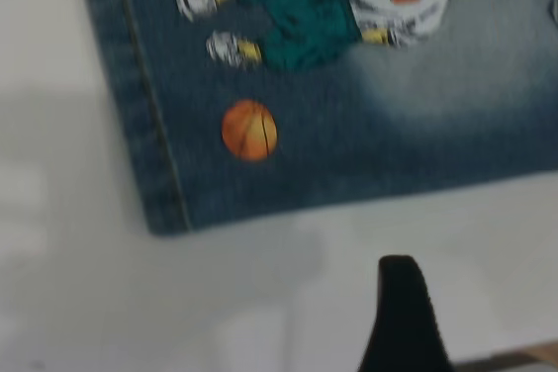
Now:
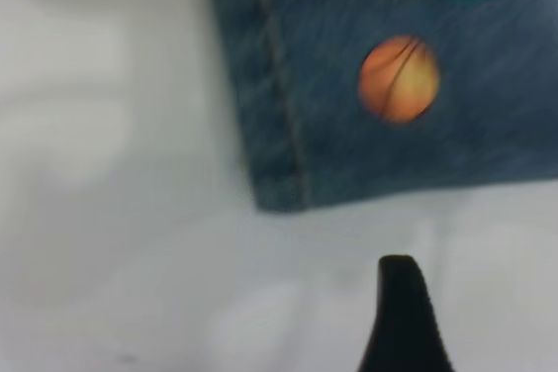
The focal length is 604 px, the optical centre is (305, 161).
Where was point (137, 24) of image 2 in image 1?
[58, 98]
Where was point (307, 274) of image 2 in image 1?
[193, 292]
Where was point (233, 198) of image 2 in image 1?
[133, 230]
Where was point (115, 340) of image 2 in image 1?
[31, 352]
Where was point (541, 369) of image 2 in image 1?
hidden
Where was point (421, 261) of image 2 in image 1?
[286, 279]
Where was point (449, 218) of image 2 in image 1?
[306, 243]
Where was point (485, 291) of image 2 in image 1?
[338, 302]
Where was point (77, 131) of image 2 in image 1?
[7, 178]
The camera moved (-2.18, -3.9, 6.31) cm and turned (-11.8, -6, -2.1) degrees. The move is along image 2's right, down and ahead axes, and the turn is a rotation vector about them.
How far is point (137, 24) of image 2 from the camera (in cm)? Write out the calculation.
In image 1: (58, 98)
Lens distortion: small
Corrected for the turn = (58, 98) rotated by (11.8, 6, 2.1) degrees = (125, -36)
Parallax in y = -36 − 24 = -60 px
Pixels from centre = -36 − 161 = -197 px
Depth = (focal length × move down − pixels from centre × move ahead) / parallax = (604 × (-3.9) − (-197) × 6.31) / (-60) = (-2355.6 − (-1243.07)) / (-60) = -1112.53 / (-60) = 18.5 cm
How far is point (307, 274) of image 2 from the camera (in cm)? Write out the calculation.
In image 1: (193, 292)
Lens distortion: small
Corrected for the turn = (193, 292) rotated by (11.8, 6, 2.1) degrees = (257, 162)
Parallax in y = 162 − 274 = -112 px
Pixels from centre = 162 − 161 = 1 px
Depth = (focal length × move down − pixels from centre × move ahead) / parallax = (604 × (-3.9) − 1 × 6.31) / (-112) = (-2355.6 − 6.31) / (-112) = -2361.91 / (-112) = 21.1 cm
